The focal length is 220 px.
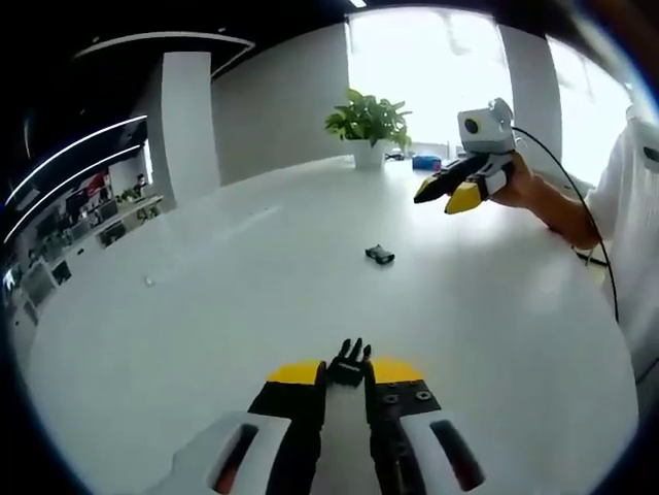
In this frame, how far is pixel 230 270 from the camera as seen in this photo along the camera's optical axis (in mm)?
236

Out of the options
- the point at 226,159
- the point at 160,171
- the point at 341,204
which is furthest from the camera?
the point at 226,159

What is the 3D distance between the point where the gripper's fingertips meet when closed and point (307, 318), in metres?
0.049

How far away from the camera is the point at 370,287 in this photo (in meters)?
0.196

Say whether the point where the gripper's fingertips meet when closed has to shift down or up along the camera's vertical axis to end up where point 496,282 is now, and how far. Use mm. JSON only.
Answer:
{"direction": "up", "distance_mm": 28}

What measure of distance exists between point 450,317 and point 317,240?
190mm

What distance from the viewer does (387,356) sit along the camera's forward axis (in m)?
0.132

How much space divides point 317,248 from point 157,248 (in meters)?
0.349

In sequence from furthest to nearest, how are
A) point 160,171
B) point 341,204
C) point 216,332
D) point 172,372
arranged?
1. point 160,171
2. point 341,204
3. point 216,332
4. point 172,372

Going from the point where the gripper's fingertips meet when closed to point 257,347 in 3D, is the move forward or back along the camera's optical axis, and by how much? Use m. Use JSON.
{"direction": "forward", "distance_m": 0.019}

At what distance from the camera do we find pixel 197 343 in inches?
5.63

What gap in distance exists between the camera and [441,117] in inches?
64.28

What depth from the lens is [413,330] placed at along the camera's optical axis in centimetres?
14.8

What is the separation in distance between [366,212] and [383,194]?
0.431ft

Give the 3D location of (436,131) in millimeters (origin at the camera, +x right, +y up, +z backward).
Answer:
(965, 1274, -1741)

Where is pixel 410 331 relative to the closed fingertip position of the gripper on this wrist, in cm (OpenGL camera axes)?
(5.5, -0.1, -2.3)

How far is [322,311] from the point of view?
173 mm

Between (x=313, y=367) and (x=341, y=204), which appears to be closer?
(x=313, y=367)

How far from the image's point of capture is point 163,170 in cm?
163.3

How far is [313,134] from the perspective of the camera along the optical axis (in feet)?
6.798

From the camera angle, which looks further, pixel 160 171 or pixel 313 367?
pixel 160 171

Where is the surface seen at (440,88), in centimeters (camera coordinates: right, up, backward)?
(98.7, 167.0, -146.1)

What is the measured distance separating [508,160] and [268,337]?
33.4cm

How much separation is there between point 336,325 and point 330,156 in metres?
2.318

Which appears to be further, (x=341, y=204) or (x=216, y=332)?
(x=341, y=204)

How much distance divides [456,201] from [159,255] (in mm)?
469

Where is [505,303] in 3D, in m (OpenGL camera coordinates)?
(0.151, -0.039, -0.154)
